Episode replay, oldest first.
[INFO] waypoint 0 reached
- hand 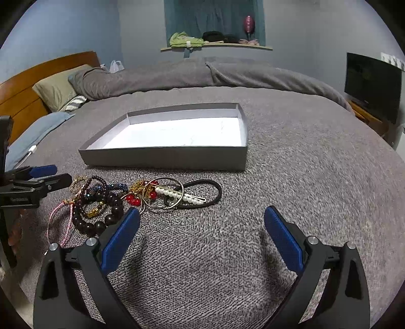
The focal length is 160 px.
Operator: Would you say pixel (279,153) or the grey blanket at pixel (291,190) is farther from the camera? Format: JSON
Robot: {"value": "pixel (279,153)"}
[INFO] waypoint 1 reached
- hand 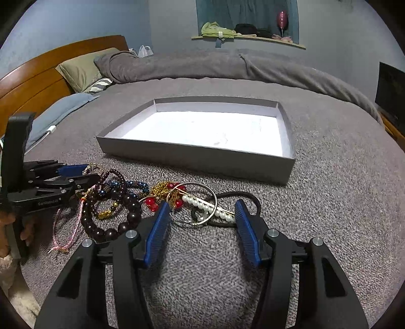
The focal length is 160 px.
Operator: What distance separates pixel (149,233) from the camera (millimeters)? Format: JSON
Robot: {"value_mm": 76}
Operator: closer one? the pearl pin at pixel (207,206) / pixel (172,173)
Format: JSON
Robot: {"value": "pearl pin at pixel (207,206)"}
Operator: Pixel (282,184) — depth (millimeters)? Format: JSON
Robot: {"value_mm": 154}
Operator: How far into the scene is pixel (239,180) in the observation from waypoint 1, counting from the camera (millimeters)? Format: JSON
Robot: {"value_mm": 166}
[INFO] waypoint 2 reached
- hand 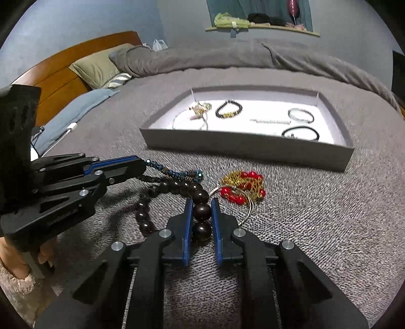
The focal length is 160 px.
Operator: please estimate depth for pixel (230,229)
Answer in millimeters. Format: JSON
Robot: {"value_mm": 84}
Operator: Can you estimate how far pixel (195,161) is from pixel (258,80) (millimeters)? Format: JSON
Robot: {"value_mm": 387}
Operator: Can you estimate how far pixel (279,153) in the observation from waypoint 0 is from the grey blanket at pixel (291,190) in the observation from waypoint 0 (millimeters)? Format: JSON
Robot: {"value_mm": 81}
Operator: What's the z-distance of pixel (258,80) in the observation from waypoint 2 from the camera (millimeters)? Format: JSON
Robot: {"value_mm": 410}
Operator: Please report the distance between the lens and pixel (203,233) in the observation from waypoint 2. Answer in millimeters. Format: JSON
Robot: {"value_mm": 107}
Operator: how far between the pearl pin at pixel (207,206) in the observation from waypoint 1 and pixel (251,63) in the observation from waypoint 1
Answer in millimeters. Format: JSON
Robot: {"value_mm": 693}
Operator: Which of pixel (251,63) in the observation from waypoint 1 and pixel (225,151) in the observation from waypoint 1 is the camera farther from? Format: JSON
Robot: {"value": "pixel (251,63) in the observation from waypoint 1"}
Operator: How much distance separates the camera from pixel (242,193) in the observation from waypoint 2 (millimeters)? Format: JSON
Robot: {"value_mm": 142}
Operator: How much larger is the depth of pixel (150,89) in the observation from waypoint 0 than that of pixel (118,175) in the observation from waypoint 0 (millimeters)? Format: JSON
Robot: {"value_mm": 521}
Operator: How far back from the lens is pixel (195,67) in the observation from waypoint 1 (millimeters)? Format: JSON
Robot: {"value_mm": 668}
